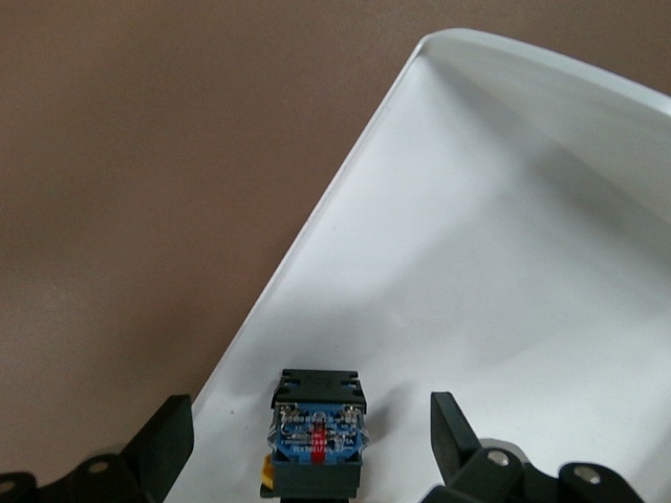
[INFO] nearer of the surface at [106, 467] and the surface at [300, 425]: The surface at [106, 467].
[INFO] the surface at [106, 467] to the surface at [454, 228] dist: 14.3 centimetres.
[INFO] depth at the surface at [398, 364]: 17.9 centimetres.
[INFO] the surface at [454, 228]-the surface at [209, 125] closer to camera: The surface at [454, 228].
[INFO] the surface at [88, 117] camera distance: 28.9 centimetres.
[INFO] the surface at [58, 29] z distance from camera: 27.8 centimetres.
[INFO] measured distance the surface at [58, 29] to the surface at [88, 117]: 6.0 centimetres.
